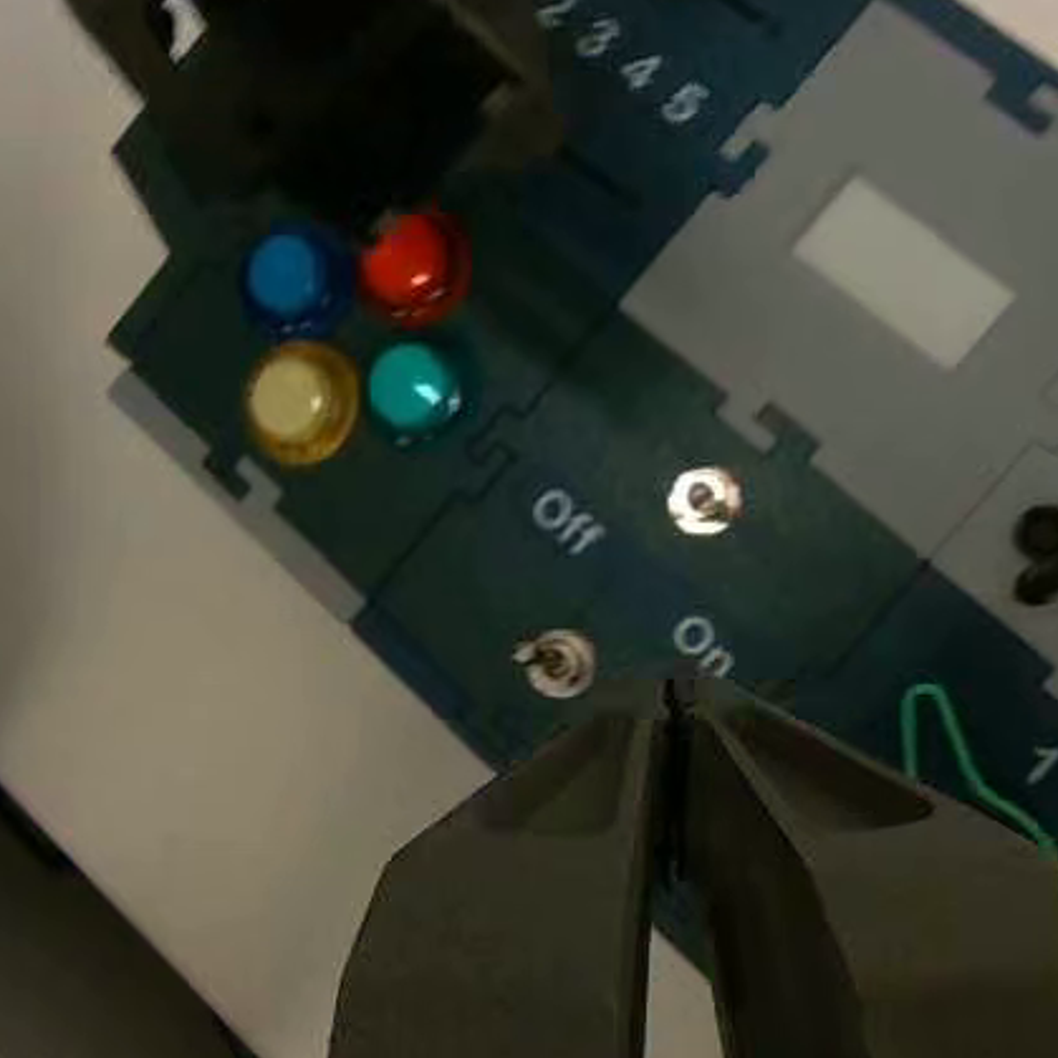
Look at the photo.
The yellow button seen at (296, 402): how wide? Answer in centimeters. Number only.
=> 2.9
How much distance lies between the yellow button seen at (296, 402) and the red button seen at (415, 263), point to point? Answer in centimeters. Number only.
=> 4.8
